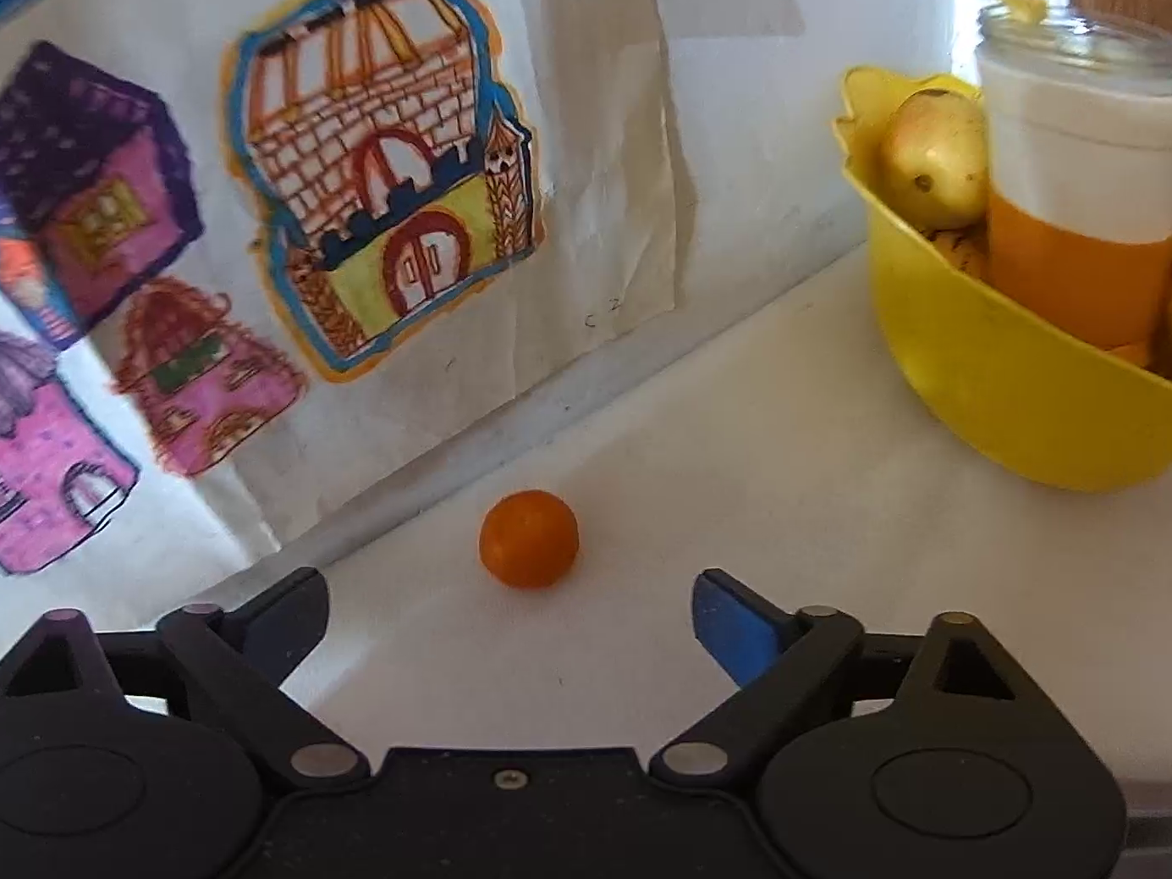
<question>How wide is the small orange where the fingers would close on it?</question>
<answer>It measures about 1.3 in.</answer>
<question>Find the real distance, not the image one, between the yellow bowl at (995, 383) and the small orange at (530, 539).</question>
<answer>Just about 6.4 in.</answer>
